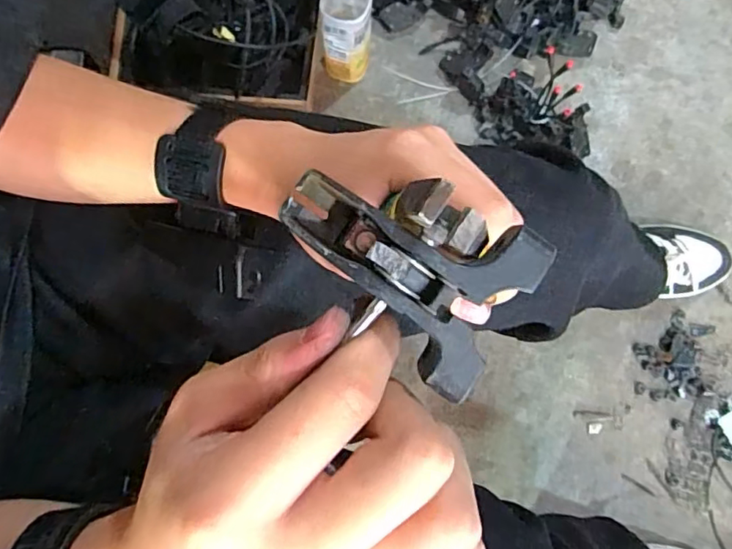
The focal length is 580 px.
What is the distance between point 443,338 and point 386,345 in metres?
0.017

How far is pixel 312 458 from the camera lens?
14.5cm

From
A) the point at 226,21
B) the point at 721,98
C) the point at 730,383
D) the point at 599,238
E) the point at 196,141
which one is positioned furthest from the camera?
the point at 721,98

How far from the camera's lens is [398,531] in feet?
0.487

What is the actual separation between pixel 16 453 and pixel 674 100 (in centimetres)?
93.0

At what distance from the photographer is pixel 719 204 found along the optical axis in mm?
829

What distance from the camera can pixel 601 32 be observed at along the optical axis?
864mm

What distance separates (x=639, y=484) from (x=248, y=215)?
0.705m

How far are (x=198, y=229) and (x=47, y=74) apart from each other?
114 mm

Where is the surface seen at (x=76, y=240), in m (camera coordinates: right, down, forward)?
(-0.176, -0.021, 0.354)

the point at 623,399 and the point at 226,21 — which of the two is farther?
the point at 623,399

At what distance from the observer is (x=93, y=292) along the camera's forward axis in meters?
0.373

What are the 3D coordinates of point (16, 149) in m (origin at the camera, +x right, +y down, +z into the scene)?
(-0.183, -0.066, 0.304)

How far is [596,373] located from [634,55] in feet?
1.629

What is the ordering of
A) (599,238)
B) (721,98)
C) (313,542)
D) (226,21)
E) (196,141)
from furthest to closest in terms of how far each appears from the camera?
(721,98)
(226,21)
(599,238)
(196,141)
(313,542)

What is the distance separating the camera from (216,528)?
140mm

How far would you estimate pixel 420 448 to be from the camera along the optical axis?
0.463 feet

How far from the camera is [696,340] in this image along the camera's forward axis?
79.0 cm

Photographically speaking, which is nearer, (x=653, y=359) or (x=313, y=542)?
(x=313, y=542)

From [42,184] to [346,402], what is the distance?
0.261 meters

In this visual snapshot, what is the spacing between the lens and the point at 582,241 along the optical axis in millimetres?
328

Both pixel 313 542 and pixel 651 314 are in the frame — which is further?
pixel 651 314

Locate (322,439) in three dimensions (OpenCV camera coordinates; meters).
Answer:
(-0.011, 0.040, 0.145)
